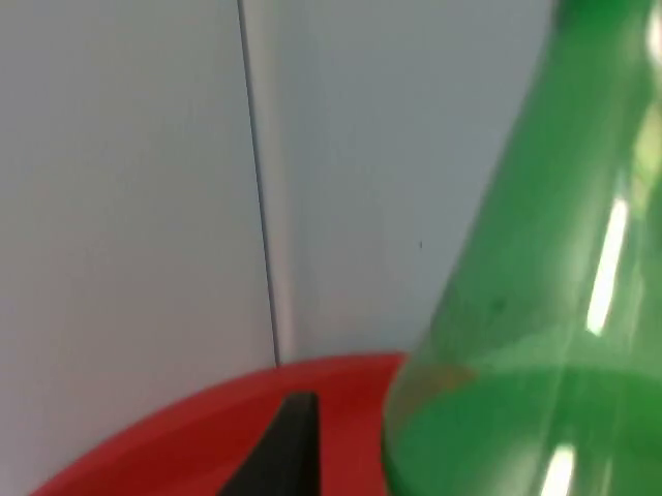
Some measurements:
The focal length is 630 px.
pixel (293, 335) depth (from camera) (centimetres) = 37.0
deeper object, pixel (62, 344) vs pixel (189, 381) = pixel (189, 381)
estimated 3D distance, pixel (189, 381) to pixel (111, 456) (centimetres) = 5.4
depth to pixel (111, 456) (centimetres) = 30.0
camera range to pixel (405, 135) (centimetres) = 37.0
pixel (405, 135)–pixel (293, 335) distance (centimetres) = 13.4
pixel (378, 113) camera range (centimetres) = 35.4
